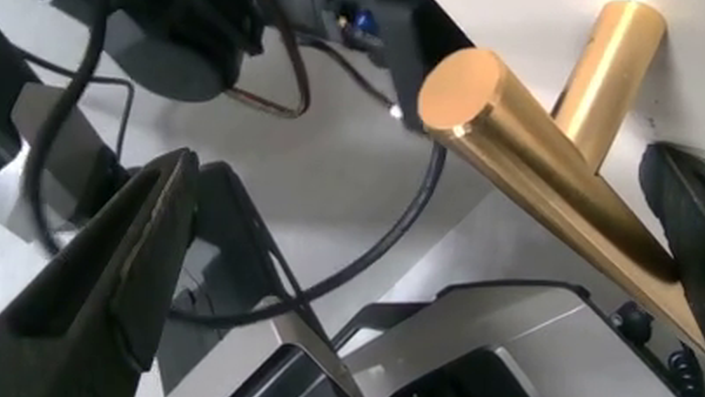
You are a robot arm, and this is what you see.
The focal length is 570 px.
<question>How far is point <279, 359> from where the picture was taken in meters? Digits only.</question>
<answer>0.411</answer>
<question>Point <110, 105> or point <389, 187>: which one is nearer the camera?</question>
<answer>point <110, 105></answer>
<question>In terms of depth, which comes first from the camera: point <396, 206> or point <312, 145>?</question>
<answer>point <312, 145></answer>
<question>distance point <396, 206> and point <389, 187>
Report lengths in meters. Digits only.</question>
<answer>0.045</answer>
